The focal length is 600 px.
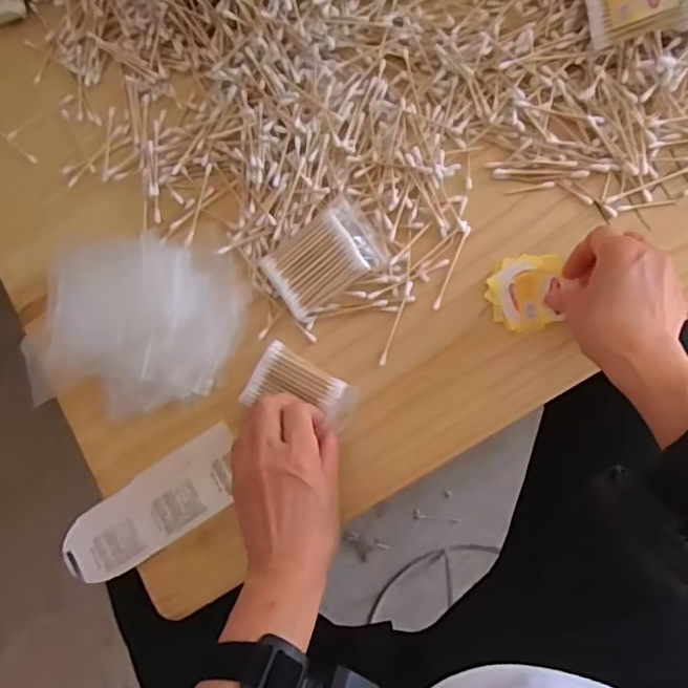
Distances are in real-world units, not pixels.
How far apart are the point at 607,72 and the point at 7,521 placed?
1.101 metres

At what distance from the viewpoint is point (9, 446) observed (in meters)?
1.026

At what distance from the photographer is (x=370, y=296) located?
47.2 cm

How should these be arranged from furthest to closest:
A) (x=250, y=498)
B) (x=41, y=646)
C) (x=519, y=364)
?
(x=41, y=646) → (x=519, y=364) → (x=250, y=498)

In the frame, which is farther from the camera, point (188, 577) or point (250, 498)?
point (188, 577)

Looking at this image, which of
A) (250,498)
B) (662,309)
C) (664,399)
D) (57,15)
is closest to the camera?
(664,399)

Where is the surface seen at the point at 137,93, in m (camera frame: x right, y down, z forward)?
(-0.181, -0.219, 0.522)

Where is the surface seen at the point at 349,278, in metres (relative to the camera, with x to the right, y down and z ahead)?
(0.005, -0.052, 0.468)

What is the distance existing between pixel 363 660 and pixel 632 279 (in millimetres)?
321

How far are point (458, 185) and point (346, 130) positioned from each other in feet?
0.333

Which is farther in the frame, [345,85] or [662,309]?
[345,85]

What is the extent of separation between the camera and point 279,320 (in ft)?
1.598

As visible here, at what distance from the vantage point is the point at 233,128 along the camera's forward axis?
1.644ft

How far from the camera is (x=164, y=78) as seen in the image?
521mm

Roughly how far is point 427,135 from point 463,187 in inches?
1.99

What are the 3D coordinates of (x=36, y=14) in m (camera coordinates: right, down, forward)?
(-0.280, -0.300, 0.542)

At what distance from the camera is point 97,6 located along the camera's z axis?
53.0 cm

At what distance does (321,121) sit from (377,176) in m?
0.065

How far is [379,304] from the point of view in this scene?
472mm

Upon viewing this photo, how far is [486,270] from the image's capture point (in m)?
0.467

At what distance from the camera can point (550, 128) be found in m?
0.466

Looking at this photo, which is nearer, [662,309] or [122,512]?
[662,309]

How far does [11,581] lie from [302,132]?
3.164 ft
